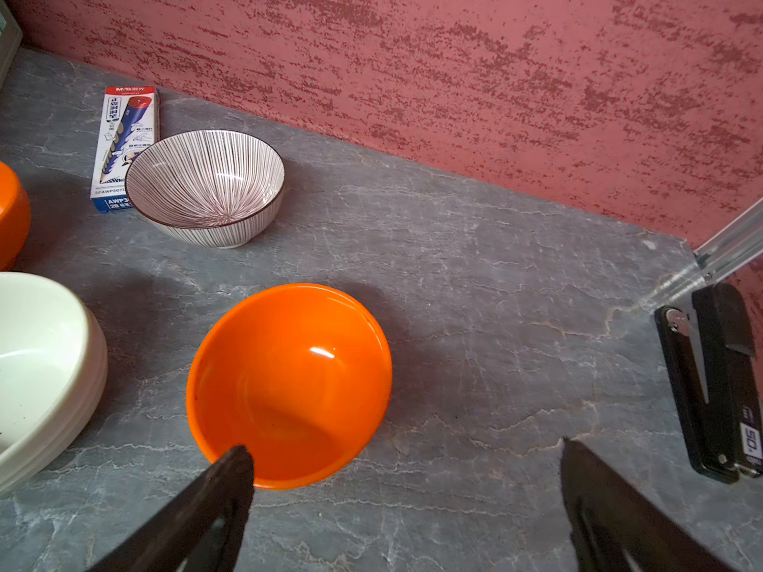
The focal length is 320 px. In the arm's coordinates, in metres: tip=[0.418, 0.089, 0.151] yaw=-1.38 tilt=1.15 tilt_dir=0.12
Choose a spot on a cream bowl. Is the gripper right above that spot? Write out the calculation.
Cream bowl: at (26, 338)
Going straight down, the gripper lands at: (367, 514)
Error right in the image ≈ -0.221 m
Error up in the image ≈ 0.077 m
Image right, in the arm's axes = (cos(yaw), sin(yaw)) = (cos(-1.38), sin(-1.38)) = (0.190, -0.982)
Image up, in the arm's axes = (-sin(yaw), cos(yaw)) = (0.982, 0.190)
Move = error right × image right + error up × image up = -0.221 × (0.190, -0.982) + 0.077 × (0.982, 0.190) = (0.034, 0.232) m
Goal = tip + move = (0.418, 0.089) + (0.034, 0.232) = (0.452, 0.321) m
Distance to move = √(0.034² + 0.232²) = 0.234 m
Lined up (within 0.02 m)? 0.234 ≥ 0.02, so no
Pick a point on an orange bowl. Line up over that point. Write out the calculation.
Orange bowl: at (290, 370)
Going straight down, the gripper lands at: (367, 514)
Error right in the image ≈ -0.062 m
Error up in the image ≈ 0.076 m
Image right, in the arm's axes = (cos(yaw), sin(yaw)) = (cos(-1.38), sin(-1.38)) = (0.190, -0.982)
Image up, in the arm's axes = (-sin(yaw), cos(yaw)) = (0.982, 0.190)
Move = error right × image right + error up × image up = -0.062 × (0.190, -0.982) + 0.076 × (0.982, 0.190) = (0.063, 0.075) m
Goal = tip + move = (0.418, 0.089) + (0.063, 0.075) = (0.481, 0.164) m
Distance to move = √(0.063² + 0.075²) = 0.098 m
Lined up before the move (within 0.02 m)? 0.098 ≥ 0.02, so no
